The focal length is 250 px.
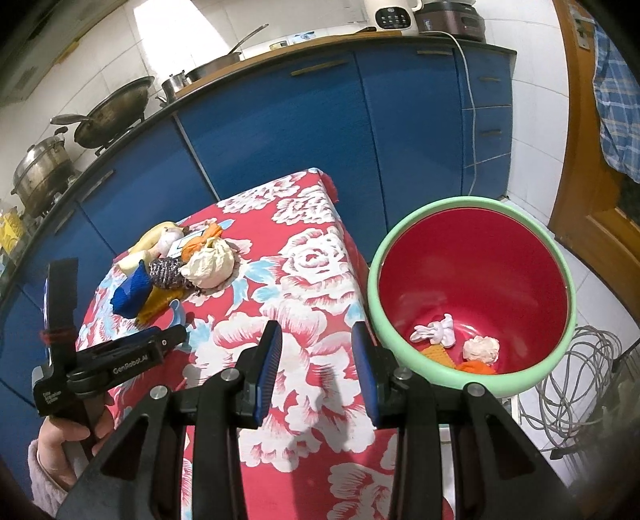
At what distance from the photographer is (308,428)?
14.5cm

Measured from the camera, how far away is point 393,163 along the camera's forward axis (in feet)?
2.29

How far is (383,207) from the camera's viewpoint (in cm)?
79.2

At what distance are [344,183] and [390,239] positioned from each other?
0.46 m

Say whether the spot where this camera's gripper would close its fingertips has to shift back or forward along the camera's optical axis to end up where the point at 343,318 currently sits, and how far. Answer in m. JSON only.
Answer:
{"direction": "forward", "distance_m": 0.073}

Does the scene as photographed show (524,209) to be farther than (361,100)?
Yes

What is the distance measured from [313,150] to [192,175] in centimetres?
32.1

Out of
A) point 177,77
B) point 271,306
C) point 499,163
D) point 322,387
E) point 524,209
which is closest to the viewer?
point 322,387

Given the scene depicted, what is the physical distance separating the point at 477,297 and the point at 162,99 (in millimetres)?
1207

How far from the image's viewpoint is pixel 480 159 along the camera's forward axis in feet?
2.57

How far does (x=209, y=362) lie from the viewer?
0.674 feet

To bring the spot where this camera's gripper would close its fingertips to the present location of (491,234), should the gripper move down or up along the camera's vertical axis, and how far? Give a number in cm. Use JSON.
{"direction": "up", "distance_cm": 7.9}

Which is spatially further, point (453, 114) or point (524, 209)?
point (524, 209)

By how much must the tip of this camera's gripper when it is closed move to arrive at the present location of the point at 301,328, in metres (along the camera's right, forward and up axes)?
(-0.016, 0.078, -0.018)

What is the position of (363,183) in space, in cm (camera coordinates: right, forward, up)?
(13.7, 71.1, 24.8)

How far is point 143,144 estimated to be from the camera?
1.432ft

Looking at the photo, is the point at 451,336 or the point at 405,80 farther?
the point at 405,80

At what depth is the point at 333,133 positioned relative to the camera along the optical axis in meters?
0.59

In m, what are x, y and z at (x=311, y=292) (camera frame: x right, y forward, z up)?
(-0.007, 0.233, -0.026)

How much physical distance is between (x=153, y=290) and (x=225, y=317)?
125 millimetres

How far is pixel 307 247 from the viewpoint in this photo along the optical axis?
28.2 cm

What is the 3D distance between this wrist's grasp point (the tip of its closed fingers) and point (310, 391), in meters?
0.07

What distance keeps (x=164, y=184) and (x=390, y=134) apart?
0.65 metres

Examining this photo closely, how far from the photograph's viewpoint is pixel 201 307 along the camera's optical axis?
0.863 feet

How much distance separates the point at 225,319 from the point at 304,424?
137 millimetres

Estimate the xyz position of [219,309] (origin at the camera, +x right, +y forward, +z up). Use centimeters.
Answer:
(-10.8, 25.1, -4.9)

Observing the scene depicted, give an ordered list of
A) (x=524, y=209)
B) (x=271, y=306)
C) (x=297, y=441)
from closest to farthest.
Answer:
(x=297, y=441), (x=271, y=306), (x=524, y=209)
